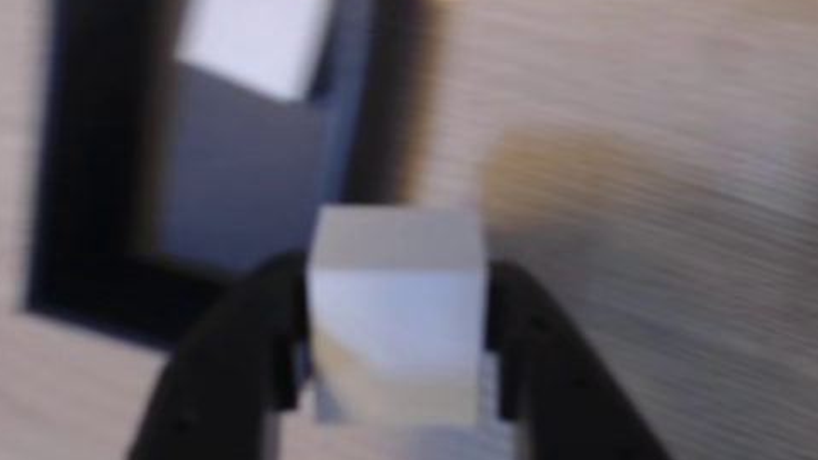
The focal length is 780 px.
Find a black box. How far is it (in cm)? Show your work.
Location: (107, 124)
Edge pixels: (47, 113), (391, 171)
Size in the image = √((391 - 47)² + (171 - 113)²) = 349 px
True size ≈ 7.0 cm
Distance from the camera = focal length · true size / size in the image = 780 · 7.0 / 349 = 15.6 cm
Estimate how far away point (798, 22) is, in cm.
13.6
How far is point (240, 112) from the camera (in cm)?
16.0
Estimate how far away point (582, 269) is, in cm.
15.7
